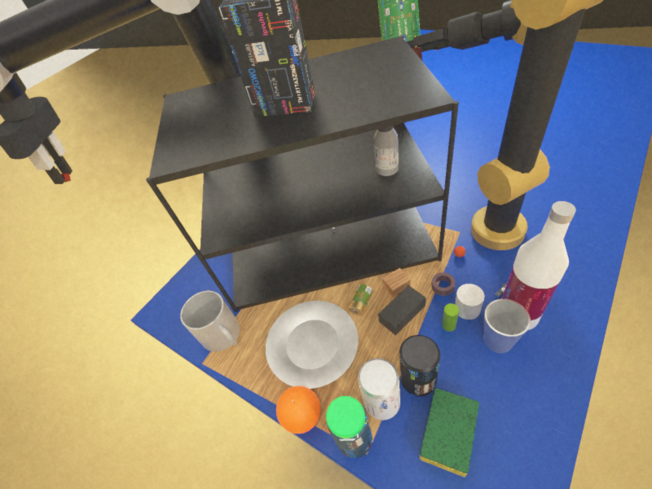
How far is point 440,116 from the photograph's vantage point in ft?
4.105

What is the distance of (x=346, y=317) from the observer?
2.695 ft

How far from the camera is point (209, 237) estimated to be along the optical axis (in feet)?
2.516

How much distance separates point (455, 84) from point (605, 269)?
2.750ft

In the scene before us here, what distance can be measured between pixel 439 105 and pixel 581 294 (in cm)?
50.5

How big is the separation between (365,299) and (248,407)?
909 mm

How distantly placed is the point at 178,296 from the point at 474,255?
0.716 metres

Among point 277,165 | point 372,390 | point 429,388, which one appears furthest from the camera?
point 277,165

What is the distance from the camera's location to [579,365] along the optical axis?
0.698 meters

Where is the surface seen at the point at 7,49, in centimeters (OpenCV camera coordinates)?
(-59.2, -36.3, 71.7)

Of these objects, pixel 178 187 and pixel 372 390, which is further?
pixel 178 187

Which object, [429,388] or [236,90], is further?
[236,90]

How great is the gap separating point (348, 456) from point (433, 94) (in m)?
0.616

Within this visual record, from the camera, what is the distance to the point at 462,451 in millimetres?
611

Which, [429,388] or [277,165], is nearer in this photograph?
[429,388]

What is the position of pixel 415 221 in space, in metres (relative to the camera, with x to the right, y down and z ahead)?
(0.223, -0.058, 0.963)

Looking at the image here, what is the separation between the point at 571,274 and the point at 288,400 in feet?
2.095

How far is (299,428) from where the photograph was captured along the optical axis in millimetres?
657

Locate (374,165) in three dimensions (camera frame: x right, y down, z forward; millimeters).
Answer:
(104, -169, 826)

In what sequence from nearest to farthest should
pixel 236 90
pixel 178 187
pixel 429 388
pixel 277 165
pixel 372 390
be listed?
1. pixel 372 390
2. pixel 429 388
3. pixel 236 90
4. pixel 277 165
5. pixel 178 187

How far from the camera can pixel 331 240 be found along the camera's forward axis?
96.7cm

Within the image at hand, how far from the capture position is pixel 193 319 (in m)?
0.834

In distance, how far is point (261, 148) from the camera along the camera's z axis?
59.6 cm
